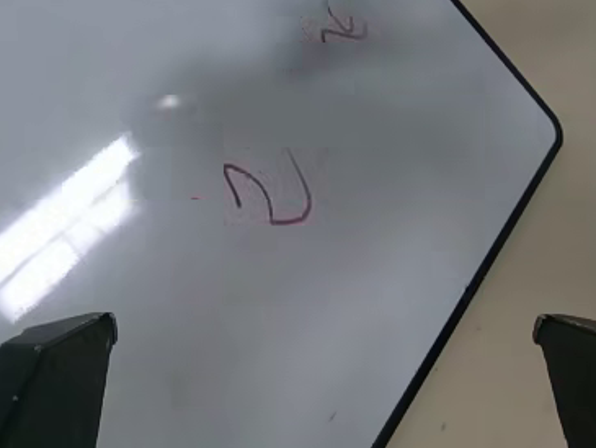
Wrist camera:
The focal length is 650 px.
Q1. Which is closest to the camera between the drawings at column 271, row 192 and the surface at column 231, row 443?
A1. surface at column 231, row 443

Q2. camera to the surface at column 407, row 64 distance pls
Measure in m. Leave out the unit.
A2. 0.310

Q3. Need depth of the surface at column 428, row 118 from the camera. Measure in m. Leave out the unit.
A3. 0.309

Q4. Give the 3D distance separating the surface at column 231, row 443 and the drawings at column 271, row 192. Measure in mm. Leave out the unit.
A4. 97

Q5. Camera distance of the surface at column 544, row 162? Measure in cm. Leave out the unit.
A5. 34.1

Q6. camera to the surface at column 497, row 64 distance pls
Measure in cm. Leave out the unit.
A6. 34.5

